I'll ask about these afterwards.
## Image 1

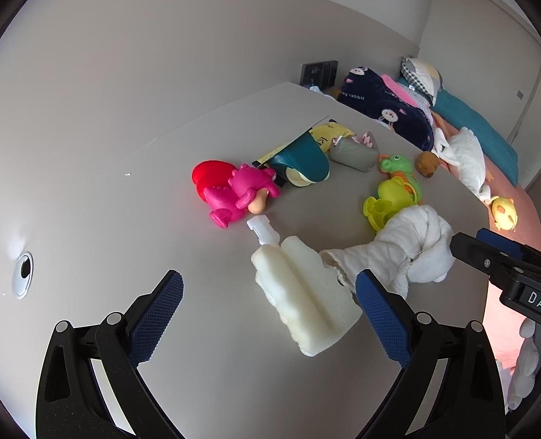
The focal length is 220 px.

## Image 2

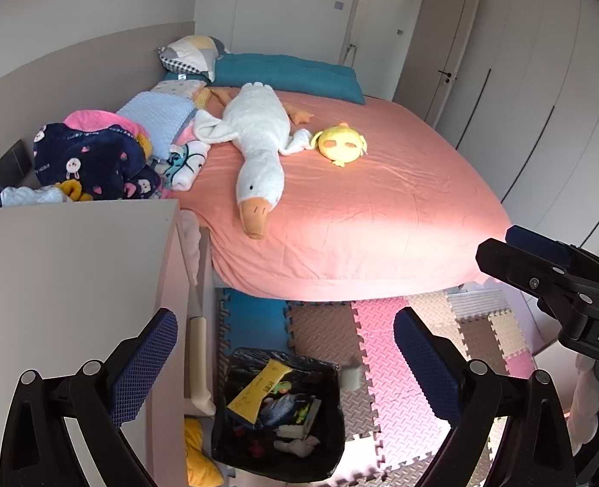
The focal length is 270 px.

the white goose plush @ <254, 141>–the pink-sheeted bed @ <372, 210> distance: 46 centimeters.
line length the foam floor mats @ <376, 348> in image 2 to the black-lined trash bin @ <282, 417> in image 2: 48 centimeters.
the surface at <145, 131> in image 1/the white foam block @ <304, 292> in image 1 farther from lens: The surface at <145, 131> in image 1.
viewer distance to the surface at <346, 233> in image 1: 20 centimeters.
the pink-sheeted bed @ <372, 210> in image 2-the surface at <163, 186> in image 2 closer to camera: The surface at <163, 186> in image 2.
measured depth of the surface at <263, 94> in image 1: 35 centimeters.
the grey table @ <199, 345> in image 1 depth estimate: 14 centimeters.
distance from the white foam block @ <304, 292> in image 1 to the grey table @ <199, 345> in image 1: 9 centimeters.
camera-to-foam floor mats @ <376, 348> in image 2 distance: 101 centimeters.
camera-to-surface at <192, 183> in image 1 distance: 22 centimeters.
